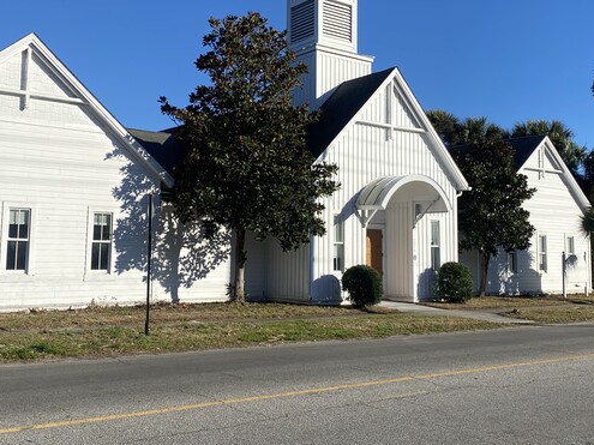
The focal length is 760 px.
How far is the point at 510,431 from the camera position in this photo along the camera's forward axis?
737 centimetres

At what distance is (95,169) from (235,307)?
17.8 feet

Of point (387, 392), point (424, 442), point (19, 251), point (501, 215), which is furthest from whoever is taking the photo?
point (501, 215)

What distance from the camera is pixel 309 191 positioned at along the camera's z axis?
21.0m

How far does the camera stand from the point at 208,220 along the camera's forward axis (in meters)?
21.5

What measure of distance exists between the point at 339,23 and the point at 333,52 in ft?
3.78

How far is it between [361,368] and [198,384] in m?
2.72

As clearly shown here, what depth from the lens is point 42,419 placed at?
749 cm

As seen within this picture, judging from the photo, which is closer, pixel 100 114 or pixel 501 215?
pixel 100 114

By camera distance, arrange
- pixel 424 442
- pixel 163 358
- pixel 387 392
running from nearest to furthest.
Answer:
pixel 424 442, pixel 387 392, pixel 163 358

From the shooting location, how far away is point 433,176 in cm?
2603

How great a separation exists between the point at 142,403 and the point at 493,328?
12.7 metres

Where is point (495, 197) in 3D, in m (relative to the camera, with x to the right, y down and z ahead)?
(7.20, -0.93, 27.89)

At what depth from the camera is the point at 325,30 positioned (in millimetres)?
26090

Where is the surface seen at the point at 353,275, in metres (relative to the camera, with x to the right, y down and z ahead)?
(1.65, 1.54, 22.55)

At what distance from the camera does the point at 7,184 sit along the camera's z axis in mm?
18878

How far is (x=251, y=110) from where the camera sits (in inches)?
811

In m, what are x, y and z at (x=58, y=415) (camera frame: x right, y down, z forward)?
(-2.41, 1.94, 7.69)

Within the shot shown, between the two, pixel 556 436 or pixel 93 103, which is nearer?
pixel 556 436

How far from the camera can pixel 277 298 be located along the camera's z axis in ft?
77.6

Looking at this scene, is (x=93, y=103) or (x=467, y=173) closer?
(x=93, y=103)

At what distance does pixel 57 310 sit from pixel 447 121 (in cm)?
3582

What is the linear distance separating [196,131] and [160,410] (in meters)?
13.3
